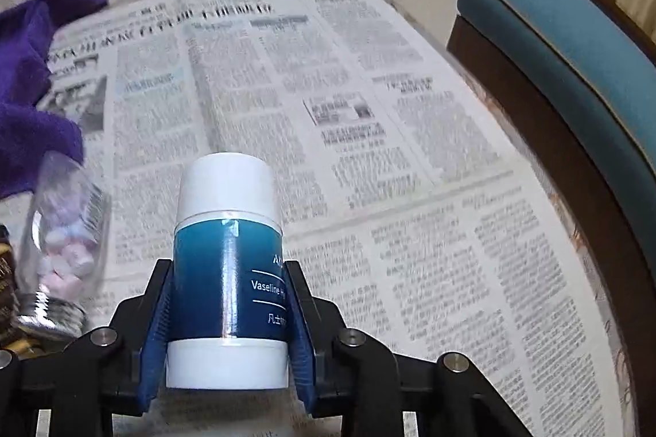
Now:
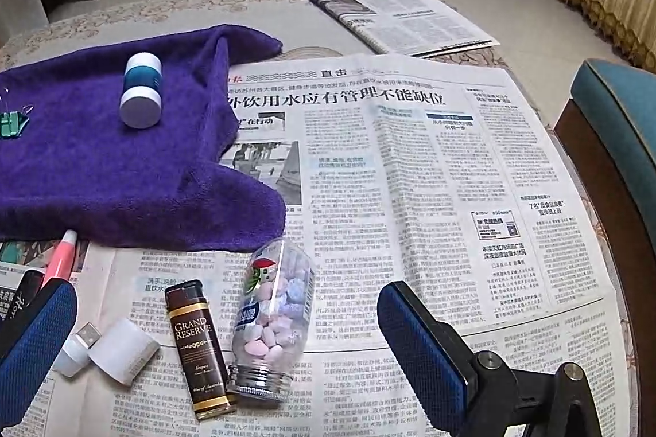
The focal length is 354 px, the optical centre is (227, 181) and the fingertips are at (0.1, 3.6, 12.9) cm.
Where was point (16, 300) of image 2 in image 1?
out of view
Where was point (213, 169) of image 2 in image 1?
[2, 108]
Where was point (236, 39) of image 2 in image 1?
[57, 0]
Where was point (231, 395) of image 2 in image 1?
[24, 334]
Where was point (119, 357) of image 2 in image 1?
out of view
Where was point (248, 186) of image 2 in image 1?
[37, 118]
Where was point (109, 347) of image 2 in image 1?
out of view
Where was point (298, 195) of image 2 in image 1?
[100, 123]
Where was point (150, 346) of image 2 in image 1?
out of view
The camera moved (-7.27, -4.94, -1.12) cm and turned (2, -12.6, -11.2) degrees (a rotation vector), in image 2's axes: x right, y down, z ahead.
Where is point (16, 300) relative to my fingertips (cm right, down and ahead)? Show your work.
Match in image 1: out of view, so can't triangulate
Estimated depth ≈ 20.4 cm
Right of the camera ≈ -14.6 cm
Down from the camera ≈ 8.2 cm
Offset = (right, down, depth) − fingertips = (-14.6, 8.2, 20.4) − (0.1, 3.6, 12.9) = (-14.7, 4.6, 7.5) cm
Between the fingers? no
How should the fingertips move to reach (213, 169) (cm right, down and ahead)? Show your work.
Match in image 1: (2, 108)
Lens distortion: too large to triangulate
Estimated depth ≈ 21.0 cm
Right of the camera = (x − centre x) × depth / focal length = (213 − 227) × 21.0 / 354 = -0.8 cm
Down from the camera = (y − centre y) × depth / focal length = (169 − 181) × 21.0 / 354 = -0.7 cm
Offset = (right, down, depth) − fingertips = (-0.8, -0.7, 21.0) − (0.1, 3.6, 12.9) = (-0.9, -4.3, 8.1) cm
Between the fingers? no
